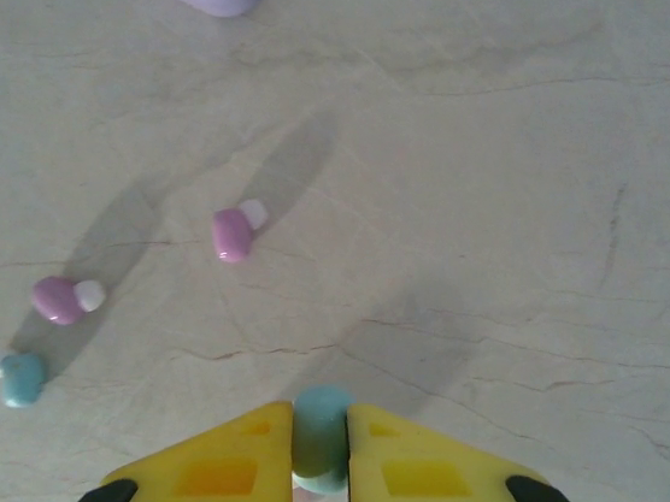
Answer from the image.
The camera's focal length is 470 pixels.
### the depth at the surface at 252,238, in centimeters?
~19.7 cm.

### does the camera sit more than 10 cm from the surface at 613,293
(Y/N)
Y.

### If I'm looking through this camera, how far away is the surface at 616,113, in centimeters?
~20.2 cm.

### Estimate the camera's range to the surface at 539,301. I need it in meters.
~0.201 m.

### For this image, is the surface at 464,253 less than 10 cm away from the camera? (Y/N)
N.

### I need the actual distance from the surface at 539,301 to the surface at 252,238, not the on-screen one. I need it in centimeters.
~12.3 cm.

